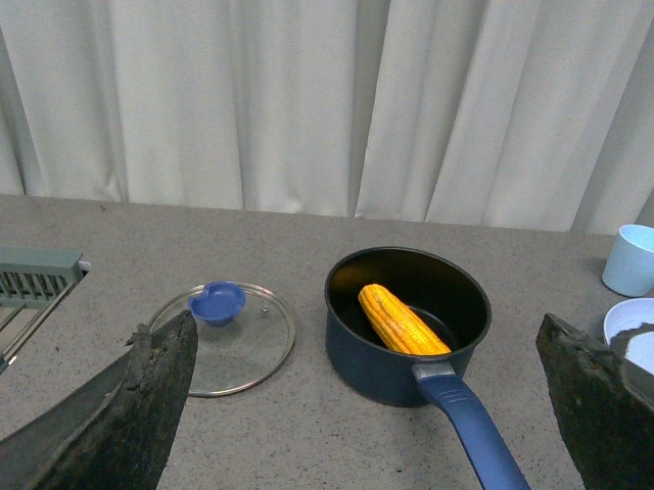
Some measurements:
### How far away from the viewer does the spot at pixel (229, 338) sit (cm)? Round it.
around 47 centimeters

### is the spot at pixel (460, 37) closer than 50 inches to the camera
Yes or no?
yes

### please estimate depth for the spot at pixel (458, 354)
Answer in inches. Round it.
around 14 inches

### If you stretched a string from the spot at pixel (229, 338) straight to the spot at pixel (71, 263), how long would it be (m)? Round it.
around 0.28 meters

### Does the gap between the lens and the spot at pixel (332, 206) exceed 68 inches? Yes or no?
no

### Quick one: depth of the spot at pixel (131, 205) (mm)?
around 714 millimeters

